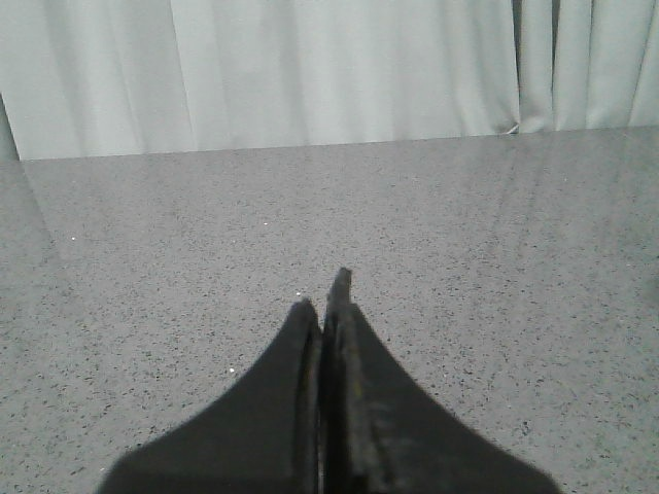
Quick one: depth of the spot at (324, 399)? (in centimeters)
Roughly 10.1 centimeters from the viewpoint.
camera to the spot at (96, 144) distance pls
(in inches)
Maybe 32.9 inches.
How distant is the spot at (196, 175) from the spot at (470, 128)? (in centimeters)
They're about 44.2 centimeters apart.
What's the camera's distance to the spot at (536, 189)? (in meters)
0.628 meters or so.
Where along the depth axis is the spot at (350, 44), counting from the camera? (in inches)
Around 30.3 inches.
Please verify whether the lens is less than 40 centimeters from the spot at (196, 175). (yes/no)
no
